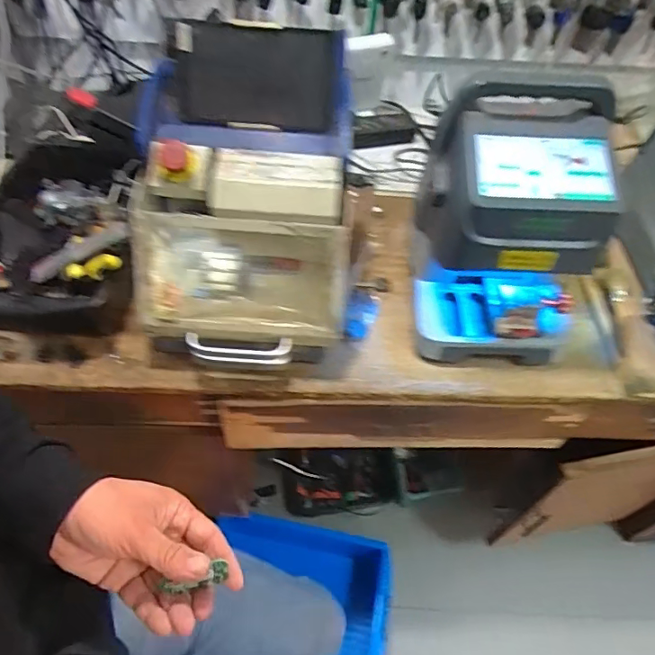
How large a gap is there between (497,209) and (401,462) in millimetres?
921

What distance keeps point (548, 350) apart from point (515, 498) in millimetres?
614

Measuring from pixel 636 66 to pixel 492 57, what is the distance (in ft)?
0.948

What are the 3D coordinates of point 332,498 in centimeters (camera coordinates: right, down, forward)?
(1.3, 44.2, 132.5)

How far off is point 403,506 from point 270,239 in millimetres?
941

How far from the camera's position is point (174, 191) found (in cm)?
64.0

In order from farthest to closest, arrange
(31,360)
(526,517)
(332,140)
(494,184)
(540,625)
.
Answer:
(540,625)
(526,517)
(31,360)
(332,140)
(494,184)

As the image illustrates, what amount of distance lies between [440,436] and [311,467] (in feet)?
2.084

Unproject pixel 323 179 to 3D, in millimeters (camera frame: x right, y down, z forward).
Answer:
(-5, -179, 622)

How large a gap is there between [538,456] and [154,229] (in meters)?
0.949

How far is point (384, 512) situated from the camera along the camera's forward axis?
132.4cm

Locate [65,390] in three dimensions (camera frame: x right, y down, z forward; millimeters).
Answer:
(-365, 88, 715)

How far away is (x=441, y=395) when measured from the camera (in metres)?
0.729

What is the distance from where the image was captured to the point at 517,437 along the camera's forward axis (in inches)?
32.32

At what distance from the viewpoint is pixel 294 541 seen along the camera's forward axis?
3.884 feet

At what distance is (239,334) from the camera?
2.245 feet

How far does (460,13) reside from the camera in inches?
37.55

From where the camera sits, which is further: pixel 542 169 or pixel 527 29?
pixel 527 29

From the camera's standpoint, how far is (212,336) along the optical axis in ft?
2.256

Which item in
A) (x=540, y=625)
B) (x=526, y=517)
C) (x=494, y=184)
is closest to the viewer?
(x=494, y=184)

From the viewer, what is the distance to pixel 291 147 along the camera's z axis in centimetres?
68.0

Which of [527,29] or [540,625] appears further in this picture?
[540,625]
